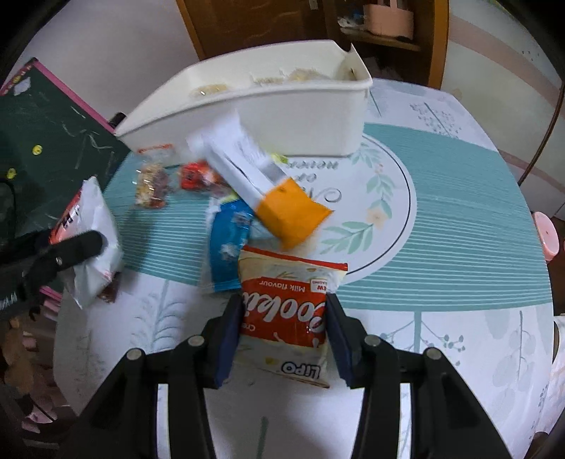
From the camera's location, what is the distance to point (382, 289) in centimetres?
14.1

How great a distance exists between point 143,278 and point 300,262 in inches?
6.40

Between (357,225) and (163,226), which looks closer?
(357,225)

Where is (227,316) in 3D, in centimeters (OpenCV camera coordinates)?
(-2.6, 3.4, 9.5)

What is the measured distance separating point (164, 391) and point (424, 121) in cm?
43.6

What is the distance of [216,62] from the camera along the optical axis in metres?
0.289

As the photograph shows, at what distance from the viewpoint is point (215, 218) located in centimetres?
16.8

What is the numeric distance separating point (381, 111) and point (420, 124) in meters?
0.059

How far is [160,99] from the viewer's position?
25.7 centimetres

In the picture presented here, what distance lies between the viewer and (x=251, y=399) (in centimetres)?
12.0

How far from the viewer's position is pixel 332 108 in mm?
152

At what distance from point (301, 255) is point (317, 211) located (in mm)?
36

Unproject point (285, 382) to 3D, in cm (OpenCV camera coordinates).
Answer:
(0.2, 9.4, 12.3)

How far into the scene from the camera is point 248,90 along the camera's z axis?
14.7 centimetres

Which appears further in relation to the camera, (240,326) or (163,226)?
(163,226)

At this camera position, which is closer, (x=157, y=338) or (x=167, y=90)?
(x=157, y=338)

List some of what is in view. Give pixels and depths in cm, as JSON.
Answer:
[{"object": "cookies", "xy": [286, 314], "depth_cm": 10.6}]

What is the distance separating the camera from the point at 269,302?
110 millimetres
